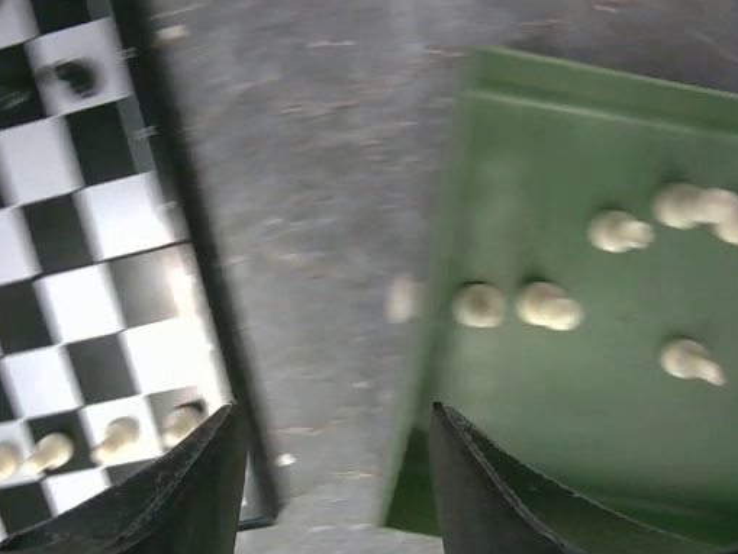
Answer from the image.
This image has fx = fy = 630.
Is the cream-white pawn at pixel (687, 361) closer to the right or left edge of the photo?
right

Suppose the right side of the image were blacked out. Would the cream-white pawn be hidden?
yes

